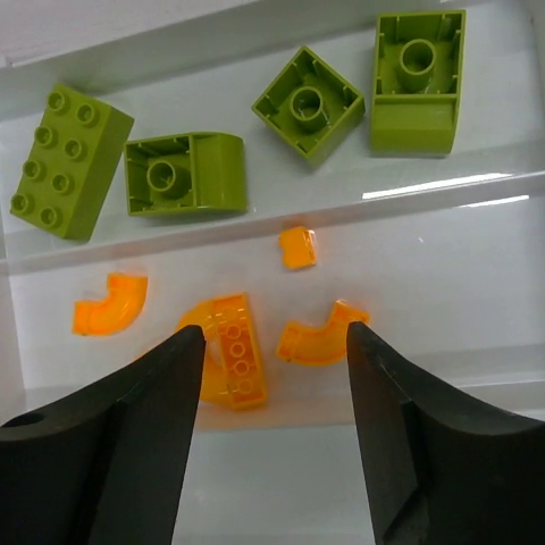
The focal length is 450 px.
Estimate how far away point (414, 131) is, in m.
0.168
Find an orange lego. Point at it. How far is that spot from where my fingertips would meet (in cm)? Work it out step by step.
Where the fingertips would meet: pixel (274, 334), depth ≈ 14.9 cm
Orange lego: pixel (315, 346), depth ≈ 18.9 cm
Forward = object depth - fingertip depth = 18.9 - 14.9 = 4.0 cm
Right of the fingertips ≈ 1.5 cm
Down from the fingertips ≈ 1.1 cm
Total distance = sqrt(forward^2 + right^2 + down^2) = sqrt(4.0^2 + 1.5^2 + 1.1^2) = 4.4 cm
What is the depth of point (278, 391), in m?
0.200
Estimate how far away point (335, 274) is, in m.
0.195
